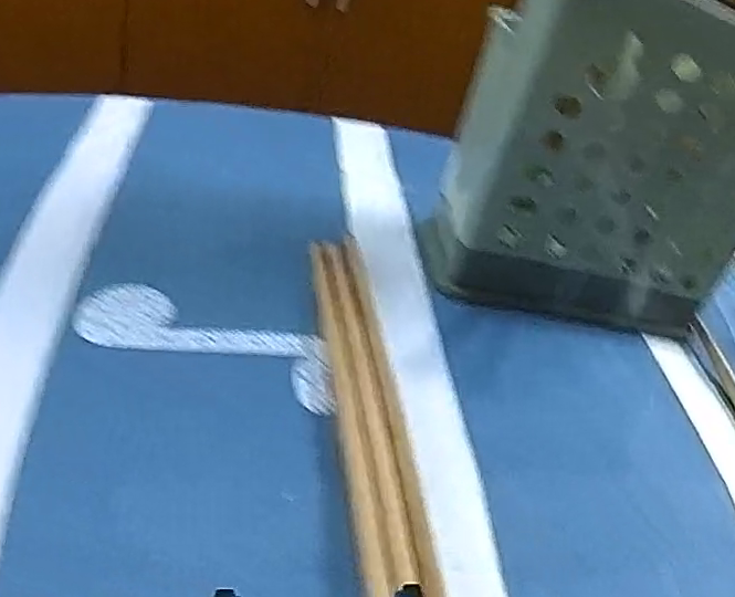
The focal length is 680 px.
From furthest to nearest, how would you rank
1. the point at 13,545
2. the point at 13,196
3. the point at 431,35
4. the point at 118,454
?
1. the point at 431,35
2. the point at 13,196
3. the point at 118,454
4. the point at 13,545

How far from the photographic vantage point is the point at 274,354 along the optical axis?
0.219m

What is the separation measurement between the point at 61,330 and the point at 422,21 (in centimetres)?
127.4

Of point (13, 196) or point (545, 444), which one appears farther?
point (13, 196)

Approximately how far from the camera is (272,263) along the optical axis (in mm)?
259

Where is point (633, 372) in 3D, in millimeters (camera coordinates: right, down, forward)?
(109, 26, 264)

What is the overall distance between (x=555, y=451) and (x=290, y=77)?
1.266 metres

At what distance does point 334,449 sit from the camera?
7.56 inches

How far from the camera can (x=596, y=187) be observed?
244 millimetres

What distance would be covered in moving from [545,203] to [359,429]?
0.374 ft

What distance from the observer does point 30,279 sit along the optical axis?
8.74 inches

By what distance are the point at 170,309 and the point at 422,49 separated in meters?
1.265

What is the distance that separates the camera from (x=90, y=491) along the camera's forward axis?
16.0cm

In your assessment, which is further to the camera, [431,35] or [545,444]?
[431,35]

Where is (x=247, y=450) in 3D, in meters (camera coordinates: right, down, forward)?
(-0.033, 0.042, 0.184)

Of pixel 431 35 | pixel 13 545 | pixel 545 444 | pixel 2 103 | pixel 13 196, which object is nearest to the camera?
pixel 13 545

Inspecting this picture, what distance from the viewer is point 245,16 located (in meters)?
1.251

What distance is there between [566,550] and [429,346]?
0.088m

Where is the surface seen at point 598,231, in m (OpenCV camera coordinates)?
(0.090, -0.029, 0.257)

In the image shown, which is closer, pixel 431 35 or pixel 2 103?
pixel 2 103

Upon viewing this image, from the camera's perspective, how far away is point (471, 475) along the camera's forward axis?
19.7 cm

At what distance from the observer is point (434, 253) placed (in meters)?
0.286

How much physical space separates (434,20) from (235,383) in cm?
128.2
